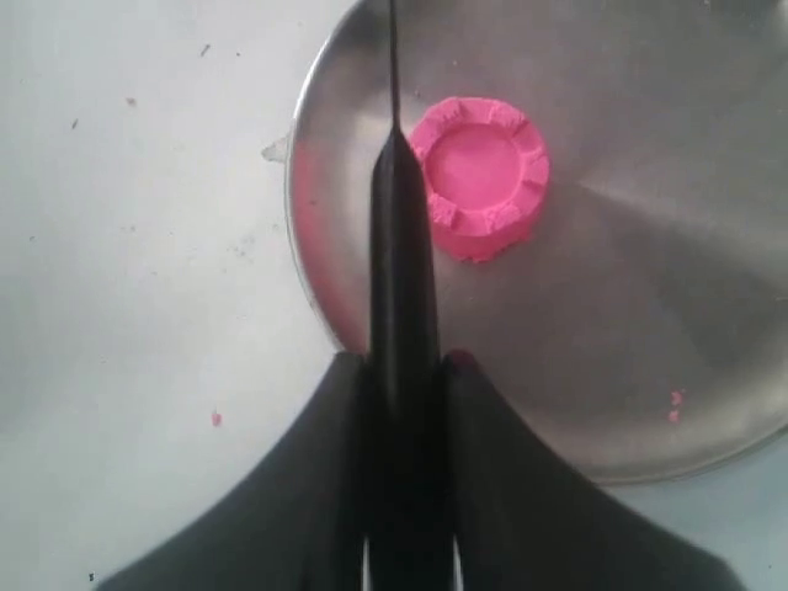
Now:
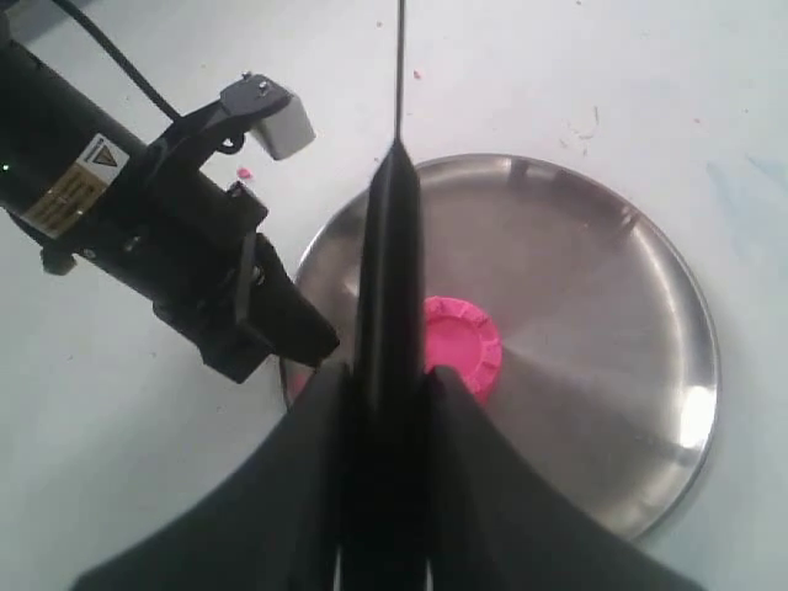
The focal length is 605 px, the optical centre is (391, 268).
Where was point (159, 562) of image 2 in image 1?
on the gripper
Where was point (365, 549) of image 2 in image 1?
moved
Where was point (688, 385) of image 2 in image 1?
out of view
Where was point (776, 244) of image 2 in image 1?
out of view
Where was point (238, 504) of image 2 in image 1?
on the gripper
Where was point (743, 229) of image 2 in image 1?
out of view
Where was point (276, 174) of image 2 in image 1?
out of view
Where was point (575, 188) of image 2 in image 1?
out of view
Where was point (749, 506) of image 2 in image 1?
out of view
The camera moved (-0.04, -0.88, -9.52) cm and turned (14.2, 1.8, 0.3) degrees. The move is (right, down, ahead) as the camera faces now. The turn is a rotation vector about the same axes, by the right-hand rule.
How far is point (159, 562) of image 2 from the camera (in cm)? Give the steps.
In image 1: it moves with the camera, so can't triangulate
Depth: about 6.0 cm
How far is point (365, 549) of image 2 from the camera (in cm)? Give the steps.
In image 1: it moved, so can't triangulate
Depth: about 10.0 cm
